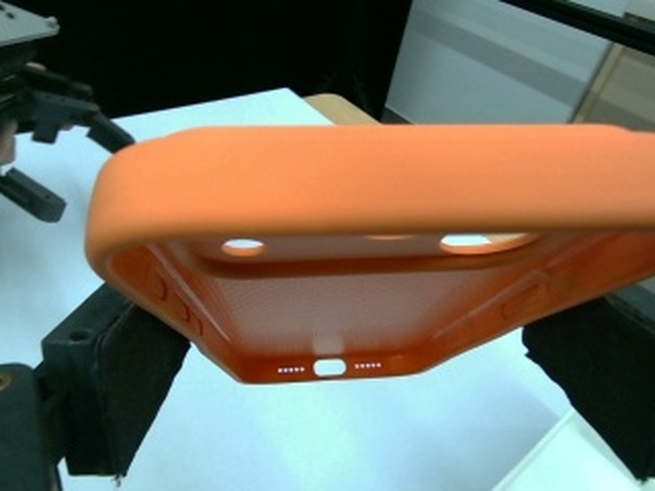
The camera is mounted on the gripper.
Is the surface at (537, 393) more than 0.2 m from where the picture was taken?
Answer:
yes
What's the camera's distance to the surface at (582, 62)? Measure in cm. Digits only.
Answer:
129.0
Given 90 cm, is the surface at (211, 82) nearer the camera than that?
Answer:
no
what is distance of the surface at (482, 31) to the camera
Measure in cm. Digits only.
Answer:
149.1
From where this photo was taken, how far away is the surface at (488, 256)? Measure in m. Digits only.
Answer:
0.071
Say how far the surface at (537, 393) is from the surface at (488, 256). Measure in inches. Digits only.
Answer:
13.1
